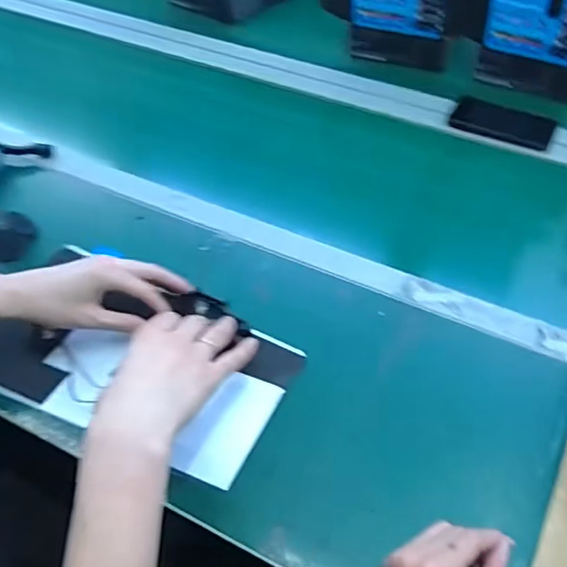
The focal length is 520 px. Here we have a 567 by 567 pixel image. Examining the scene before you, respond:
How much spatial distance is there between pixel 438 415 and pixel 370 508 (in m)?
0.12

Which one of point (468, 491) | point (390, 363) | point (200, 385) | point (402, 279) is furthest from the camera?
point (402, 279)

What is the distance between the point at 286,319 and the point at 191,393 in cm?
17.6

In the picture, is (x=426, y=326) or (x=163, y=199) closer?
(x=426, y=326)

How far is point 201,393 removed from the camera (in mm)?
432

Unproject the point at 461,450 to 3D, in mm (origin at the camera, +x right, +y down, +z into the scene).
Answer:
(179, 169, 496)

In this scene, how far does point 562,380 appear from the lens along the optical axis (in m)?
0.48

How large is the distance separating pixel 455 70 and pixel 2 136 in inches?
30.38

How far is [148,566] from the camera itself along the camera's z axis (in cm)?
34.7

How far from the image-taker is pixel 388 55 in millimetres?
951

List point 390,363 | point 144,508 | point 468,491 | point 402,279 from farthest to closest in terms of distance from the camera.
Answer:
point 402,279, point 390,363, point 468,491, point 144,508

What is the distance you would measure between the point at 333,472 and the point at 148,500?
21.3cm

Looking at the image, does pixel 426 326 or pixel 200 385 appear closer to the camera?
pixel 200 385

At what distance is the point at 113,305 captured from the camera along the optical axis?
1.851 ft

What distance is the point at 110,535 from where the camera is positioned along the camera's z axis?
0.34 meters

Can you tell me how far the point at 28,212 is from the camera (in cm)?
76.2

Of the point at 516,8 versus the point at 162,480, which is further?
the point at 516,8

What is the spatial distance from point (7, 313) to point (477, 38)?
2.573 ft

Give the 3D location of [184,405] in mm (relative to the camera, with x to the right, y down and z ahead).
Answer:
(-73, 95, 413)

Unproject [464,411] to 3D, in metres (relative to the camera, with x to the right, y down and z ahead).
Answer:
(0.186, 0.132, 0.508)

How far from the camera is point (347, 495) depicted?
1.660ft

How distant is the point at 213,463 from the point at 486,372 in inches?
11.17

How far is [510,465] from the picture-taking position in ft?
1.54
